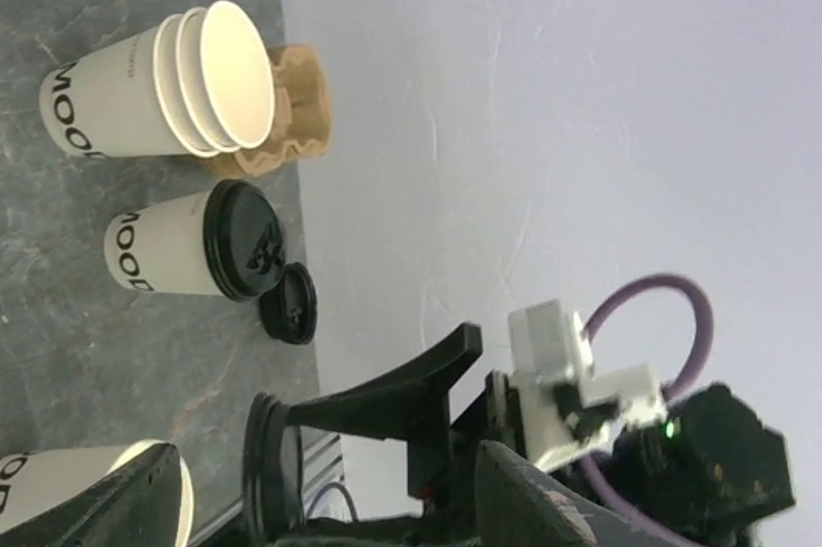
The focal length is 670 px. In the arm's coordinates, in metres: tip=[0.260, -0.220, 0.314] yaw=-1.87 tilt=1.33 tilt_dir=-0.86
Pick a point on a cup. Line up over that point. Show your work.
Cup: at (197, 244)
Spot straight below the gripper: left of the image
Error right in the image ≈ 0.242 m
Error up in the image ≈ 0.132 m
Image right, in the arm's axes = (cos(yaw), sin(yaw)) = (cos(-1.87), sin(-1.87)) = (-0.295, -0.956)
Image up, in the arm's axes = (-sin(yaw), cos(yaw)) = (0.956, -0.295)
Move = error right × image right + error up × image up = 0.242 × (-0.295, -0.956) + 0.132 × (0.956, -0.295) = (0.055, -0.270) m
New position = tip + move = (0.260, -0.220) + (0.055, -0.270) = (0.315, -0.490) m
Distance to move = √(0.055² + (-0.270)²) = 0.276 m
Already lined up (within 0.02 m)? 0.276 ≥ 0.02, so no
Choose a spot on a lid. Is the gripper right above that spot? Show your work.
Lid: at (242, 227)
Spot straight below the gripper: left of the image
Error right in the image ≈ 0.263 m
Error up in the image ≈ 0.147 m
Image right, in the arm's axes = (cos(yaw), sin(yaw)) = (cos(-1.87), sin(-1.87)) = (-0.295, -0.956)
Image up, in the arm's axes = (-sin(yaw), cos(yaw)) = (0.956, -0.295)
Move = error right × image right + error up × image up = 0.263 × (-0.295, -0.956) + 0.147 × (0.956, -0.295) = (0.063, -0.295) m
New position = tip + move = (0.260, -0.220) + (0.063, -0.295) = (0.323, -0.515) m
Distance to move = √(0.063² + (-0.295)²) = 0.302 m
Lined up (within 0.02 m)? 0.302 ≥ 0.02, so no
